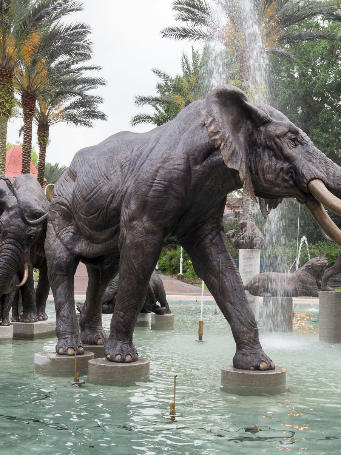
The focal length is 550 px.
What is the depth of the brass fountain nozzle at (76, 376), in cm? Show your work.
Edge pixels: (75, 352), (84, 383)
Actual size ~ 29.2 cm
Size in pixels = sqrt((84 - 75)**2 + (383 - 352)**2) = 32 px
Depth = focal length * actual size / size in pixels = 550 * 29.2 / 32 = 501.9 cm
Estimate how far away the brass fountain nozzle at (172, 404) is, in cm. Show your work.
Edge pixels: (176, 375), (164, 417)
Actual size ~ 31.1 cm
Size in pixels = sqrt((176 - 164)**2 + (417 - 375)**2) = 44 px
Depth = focal length * actual size / size in pixels = 550 * 31.1 / 44 = 388.8 cm
